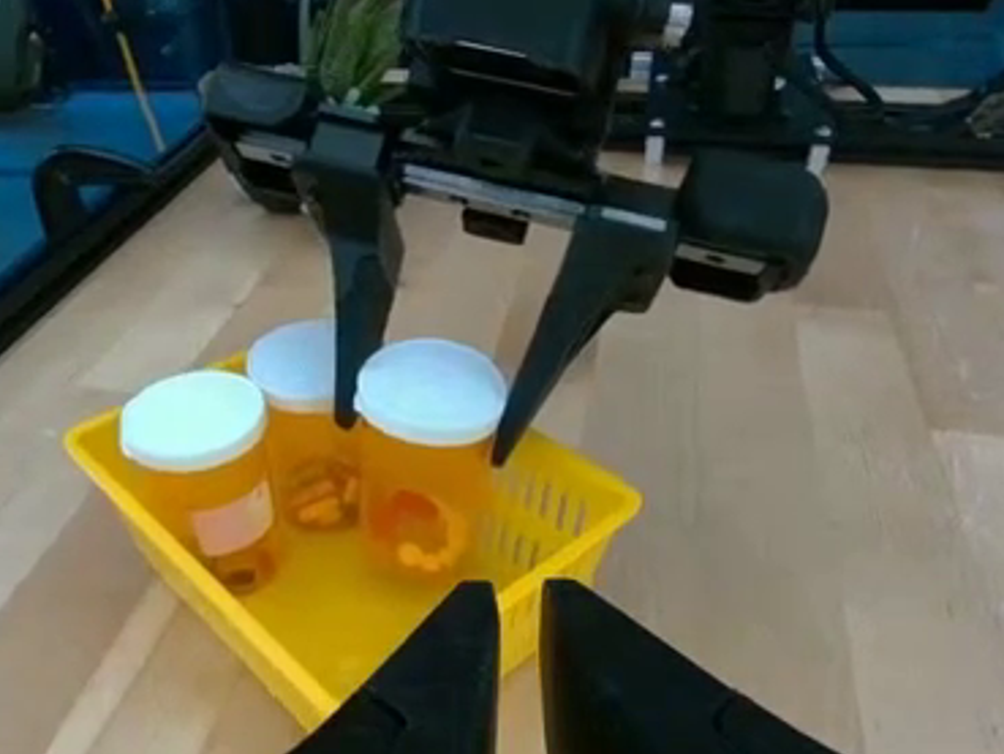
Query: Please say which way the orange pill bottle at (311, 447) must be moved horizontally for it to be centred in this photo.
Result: Right.
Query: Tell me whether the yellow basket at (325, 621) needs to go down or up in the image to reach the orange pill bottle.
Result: Up.
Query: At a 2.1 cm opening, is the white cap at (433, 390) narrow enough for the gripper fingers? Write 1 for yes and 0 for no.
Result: 0
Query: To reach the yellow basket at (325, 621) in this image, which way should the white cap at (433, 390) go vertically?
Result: Down.
